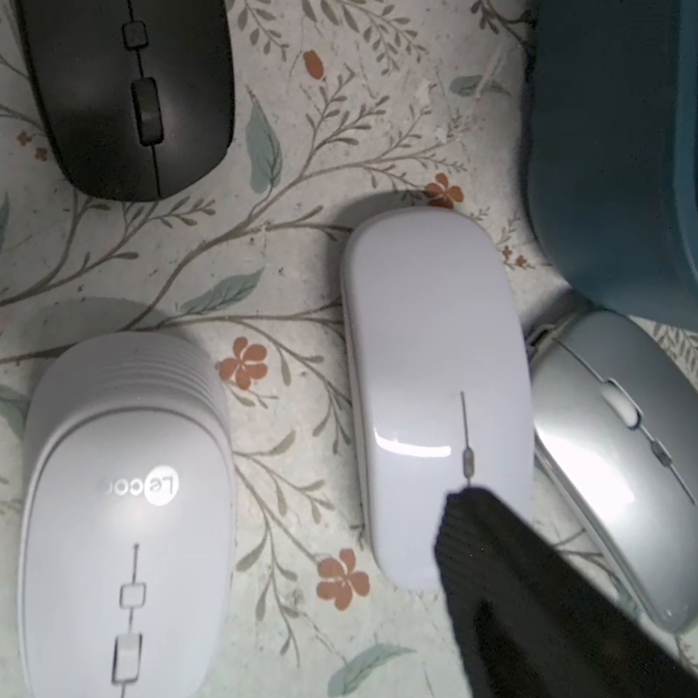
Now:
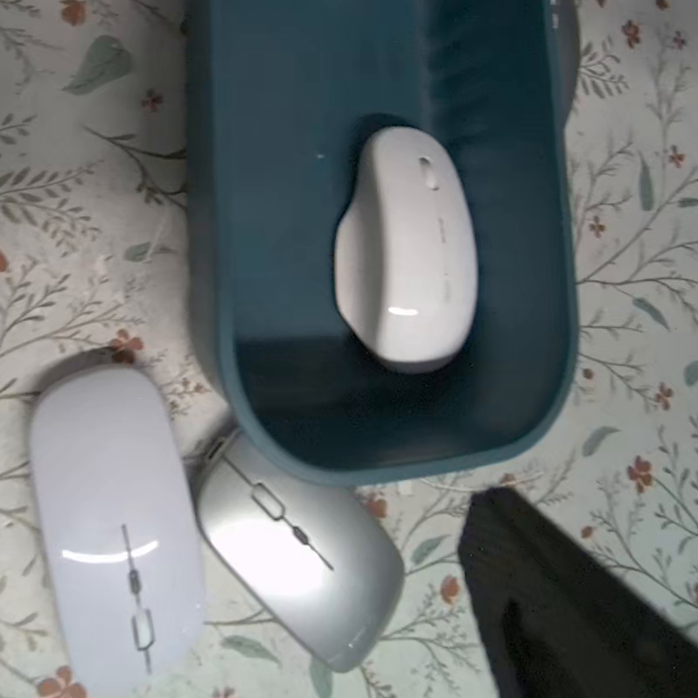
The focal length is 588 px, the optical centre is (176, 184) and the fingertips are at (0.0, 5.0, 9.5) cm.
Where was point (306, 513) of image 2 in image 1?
[666, 426]
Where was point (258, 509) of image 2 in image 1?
[607, 411]
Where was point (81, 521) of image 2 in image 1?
[409, 375]
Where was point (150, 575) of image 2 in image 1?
[484, 458]
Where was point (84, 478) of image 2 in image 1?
[416, 325]
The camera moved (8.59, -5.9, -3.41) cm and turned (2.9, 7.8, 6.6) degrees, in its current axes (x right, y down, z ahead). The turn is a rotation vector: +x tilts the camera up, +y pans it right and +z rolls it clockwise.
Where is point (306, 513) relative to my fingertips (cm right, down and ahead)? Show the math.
Same point in image 1: (666, 426)
Lens distortion: small
With the camera's turn undone = (666, 426) rotated by (-2.9, -7.8, -6.6) degrees = (574, 386)
Disparity in x = 574 - 306 = 268 px
Pixels from centre = 574 - 176 = 398 px
Depth = (focal length × move right - pixels from centre × move ahead) / disparity = (588 × 8.59 - 398 × (-3.41)) / 268 = (5050.92 - (-1357.18)) / 268 = 6408.1 / 268 = 23.9 cm
Right of the camera ≈ 5.3 cm
Down from the camera ≈ 12.5 cm
From the fingertips = (right, down, depth) - fingertips = (5.3, 12.5, 23.9) - (0.0, 5.0, 9.5) = (5.3, 7.5, 14.4) cm
Between the fingers? no
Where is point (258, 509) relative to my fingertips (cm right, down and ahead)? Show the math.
Same point in image 1: (607, 411)
Lens distortion: small
With the camera's turn undone = (607, 411) rotated by (-2.9, -7.8, -6.6) degrees = (523, 381)
Disparity in x = 523 - 258 = 265 px
Pixels from centre = 523 - 176 = 347 px
Depth = (focal length × move right - pixels from centre × move ahead) / disparity = (588 × 8.59 - 347 × (-3.41)) / 265 = (5050.92 - (-1183.27)) / 265 = 6234.19 / 265 = 23.5 cm
Right of the camera ≈ 3.3 cm
Down from the camera ≈ 12.2 cm
From the fingertips = (right, down, depth) - fingertips = (3.3, 12.2, 23.5) - (0.0, 5.0, 9.5) = (3.3, 7.2, 14.0) cm
Between the fingers? no
